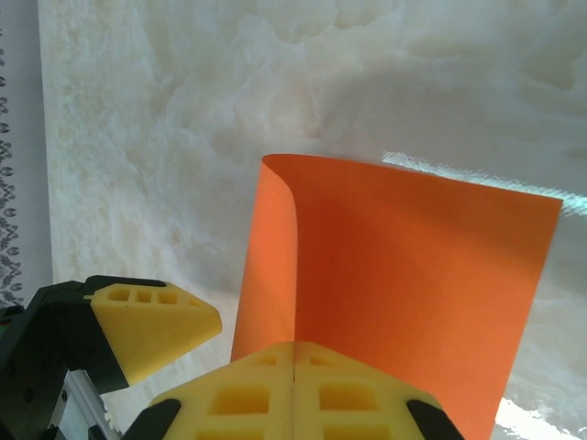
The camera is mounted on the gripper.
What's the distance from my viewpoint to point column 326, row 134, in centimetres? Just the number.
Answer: 15.3
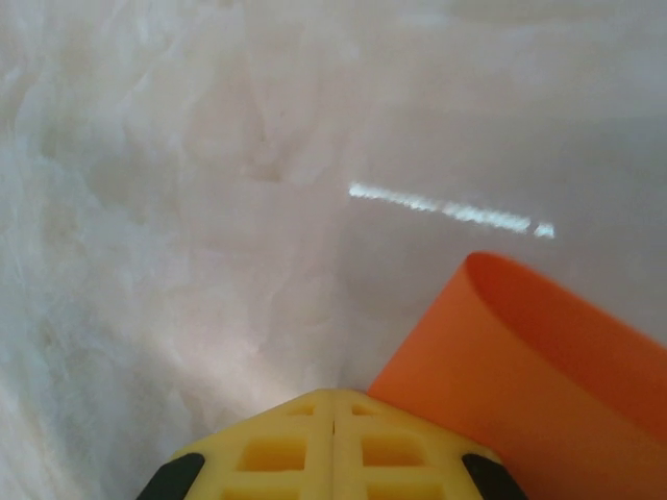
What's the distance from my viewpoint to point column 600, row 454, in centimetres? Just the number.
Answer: 6.1
